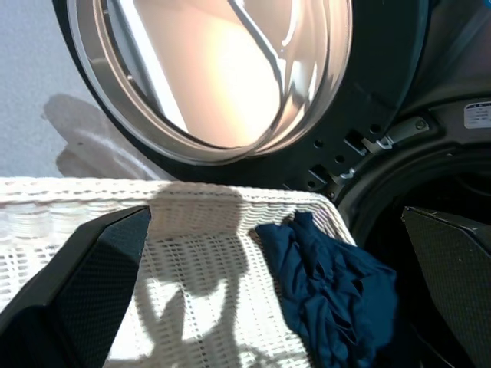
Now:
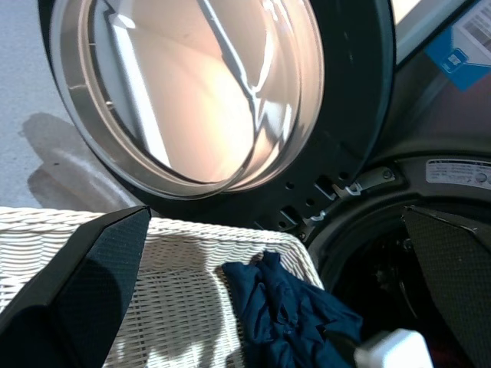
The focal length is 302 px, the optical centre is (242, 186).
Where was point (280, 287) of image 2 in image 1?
[314, 245]
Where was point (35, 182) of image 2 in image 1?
[63, 163]
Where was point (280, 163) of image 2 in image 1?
[308, 121]
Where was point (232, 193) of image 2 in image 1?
[259, 156]
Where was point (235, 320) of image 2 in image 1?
[272, 278]
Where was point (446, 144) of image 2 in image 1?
[487, 85]
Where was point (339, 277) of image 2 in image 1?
[371, 230]
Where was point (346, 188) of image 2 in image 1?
[377, 142]
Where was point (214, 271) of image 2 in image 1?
[248, 234]
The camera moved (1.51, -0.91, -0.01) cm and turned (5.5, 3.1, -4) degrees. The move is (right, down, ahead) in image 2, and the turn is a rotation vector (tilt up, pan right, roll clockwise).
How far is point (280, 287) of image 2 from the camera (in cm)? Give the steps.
In image 1: (314, 245)
Lens distortion: small
Corrected for the turn = (314, 245) rotated by (-5.5, -3.1, 4) degrees = (293, 279)
Shift in x = 293 - 280 = 13 px
Pixels from centre = 293 - 242 = 51 px
Depth = (focal length × move right - pixels from centre × move ahead) / shift = (302 × 1.51 - 51 × (-0.01)) / 13 = (456.02 - (-0.51)) / 13 = 456.53 / 13 = 35.1 cm
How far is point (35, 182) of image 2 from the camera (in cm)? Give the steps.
In image 1: (63, 163)
Lens distortion: small
Corrected for the turn = (63, 163) rotated by (-5.5, -3.1, 4) degrees = (42, 178)
Shift in x = 42 - 35 = 7 px, too small to triangulate
Depth ≈ 58.1 cm
